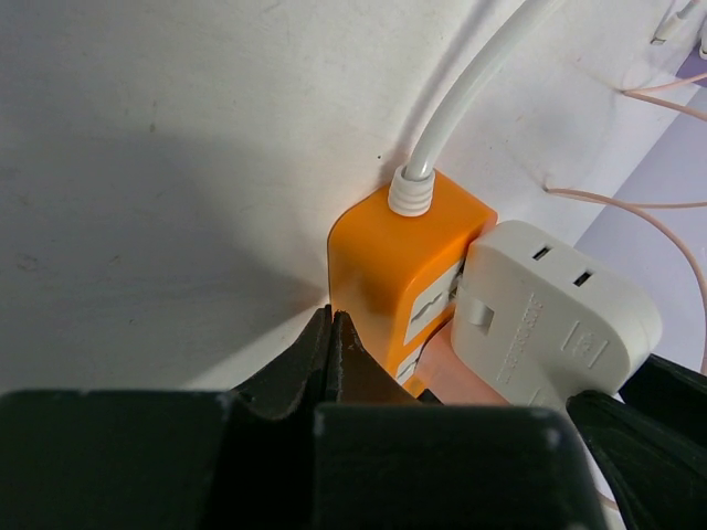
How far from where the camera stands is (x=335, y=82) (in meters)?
0.097

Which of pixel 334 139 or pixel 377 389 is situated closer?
pixel 377 389

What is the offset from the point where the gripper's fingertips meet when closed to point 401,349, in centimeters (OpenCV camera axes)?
(2.3, 1.1, 0.4)

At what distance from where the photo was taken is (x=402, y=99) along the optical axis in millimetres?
118

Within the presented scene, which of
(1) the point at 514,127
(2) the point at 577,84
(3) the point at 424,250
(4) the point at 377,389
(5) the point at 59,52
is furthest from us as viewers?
(2) the point at 577,84

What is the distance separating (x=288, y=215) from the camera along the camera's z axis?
115 millimetres

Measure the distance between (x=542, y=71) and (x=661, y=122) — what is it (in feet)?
1.467

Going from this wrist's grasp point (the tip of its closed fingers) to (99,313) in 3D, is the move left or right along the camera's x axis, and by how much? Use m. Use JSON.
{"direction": "left", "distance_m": 0.047}

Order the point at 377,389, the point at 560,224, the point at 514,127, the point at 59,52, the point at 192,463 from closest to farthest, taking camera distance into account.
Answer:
the point at 192,463
the point at 59,52
the point at 377,389
the point at 514,127
the point at 560,224

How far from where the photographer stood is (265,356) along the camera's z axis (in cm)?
15.6

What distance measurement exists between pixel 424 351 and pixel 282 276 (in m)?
0.081

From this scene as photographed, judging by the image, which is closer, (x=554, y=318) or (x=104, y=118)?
(x=104, y=118)

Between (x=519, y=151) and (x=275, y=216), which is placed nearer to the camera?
(x=275, y=216)

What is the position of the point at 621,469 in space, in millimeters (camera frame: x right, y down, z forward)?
(78, 59, 124)

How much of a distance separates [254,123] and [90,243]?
0.039m

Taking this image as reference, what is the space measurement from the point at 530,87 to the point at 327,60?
0.117 meters

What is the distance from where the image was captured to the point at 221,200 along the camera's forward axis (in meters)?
0.095

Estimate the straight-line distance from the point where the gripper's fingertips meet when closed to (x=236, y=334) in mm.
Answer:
34

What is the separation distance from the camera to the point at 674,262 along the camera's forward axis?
2.051 feet

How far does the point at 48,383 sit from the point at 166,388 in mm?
36

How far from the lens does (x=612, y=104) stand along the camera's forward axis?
0.931 ft

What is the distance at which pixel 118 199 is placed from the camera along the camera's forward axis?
7.7 centimetres

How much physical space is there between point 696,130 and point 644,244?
16.8cm

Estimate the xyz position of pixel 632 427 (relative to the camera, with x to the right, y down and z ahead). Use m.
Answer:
(0.074, 0.042, 0.113)

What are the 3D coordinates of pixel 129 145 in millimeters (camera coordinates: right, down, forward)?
(-37, -21, 72)

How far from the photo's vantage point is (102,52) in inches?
2.40

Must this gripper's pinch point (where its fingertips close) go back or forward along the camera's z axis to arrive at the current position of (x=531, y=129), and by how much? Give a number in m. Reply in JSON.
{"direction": "forward", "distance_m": 0.056}
